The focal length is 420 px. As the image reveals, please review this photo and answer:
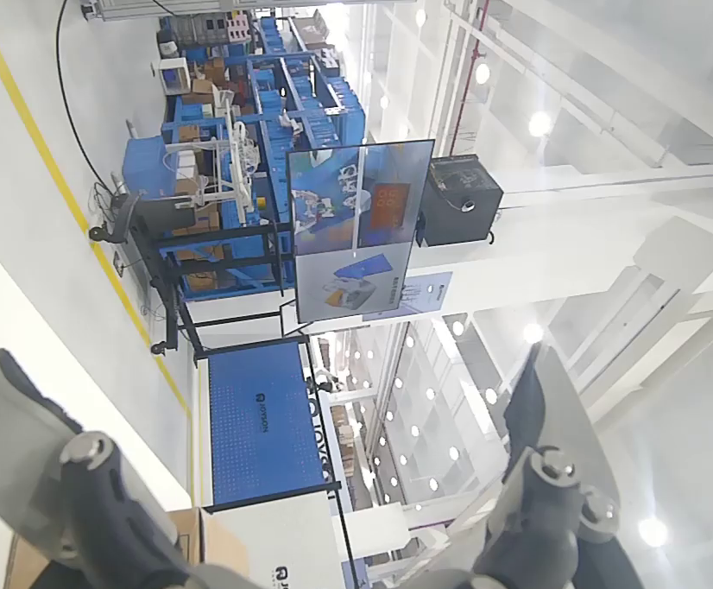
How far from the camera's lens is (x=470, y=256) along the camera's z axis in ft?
12.72

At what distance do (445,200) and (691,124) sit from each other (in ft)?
9.64

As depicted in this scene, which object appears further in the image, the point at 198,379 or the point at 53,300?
the point at 198,379

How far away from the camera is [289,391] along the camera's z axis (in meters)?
3.65

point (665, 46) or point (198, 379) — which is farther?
point (665, 46)

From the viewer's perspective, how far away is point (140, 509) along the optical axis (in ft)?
0.24

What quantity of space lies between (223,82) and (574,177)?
3765mm

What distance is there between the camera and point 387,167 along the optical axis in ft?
7.65

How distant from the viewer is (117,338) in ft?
6.99

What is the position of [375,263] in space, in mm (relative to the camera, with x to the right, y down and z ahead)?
(130, -205, 2864)

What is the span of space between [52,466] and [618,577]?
112 millimetres

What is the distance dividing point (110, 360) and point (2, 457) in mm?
2256

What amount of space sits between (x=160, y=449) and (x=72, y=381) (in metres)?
2.38

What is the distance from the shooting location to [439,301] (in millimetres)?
4100

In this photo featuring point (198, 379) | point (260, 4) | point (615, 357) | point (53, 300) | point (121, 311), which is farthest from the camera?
point (615, 357)

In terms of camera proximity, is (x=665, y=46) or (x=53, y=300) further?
(x=665, y=46)

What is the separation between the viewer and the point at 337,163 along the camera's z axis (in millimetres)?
2238

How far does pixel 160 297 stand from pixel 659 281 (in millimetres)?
5054

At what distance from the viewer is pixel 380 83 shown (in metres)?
6.07

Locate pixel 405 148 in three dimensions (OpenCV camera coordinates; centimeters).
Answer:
(25.7, -77.4, 228.0)

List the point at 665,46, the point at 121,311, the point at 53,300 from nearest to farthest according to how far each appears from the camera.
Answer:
the point at 53,300
the point at 121,311
the point at 665,46

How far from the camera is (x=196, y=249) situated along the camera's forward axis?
9.480ft

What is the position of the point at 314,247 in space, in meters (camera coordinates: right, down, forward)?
(-0.263, -0.291, 2.616)
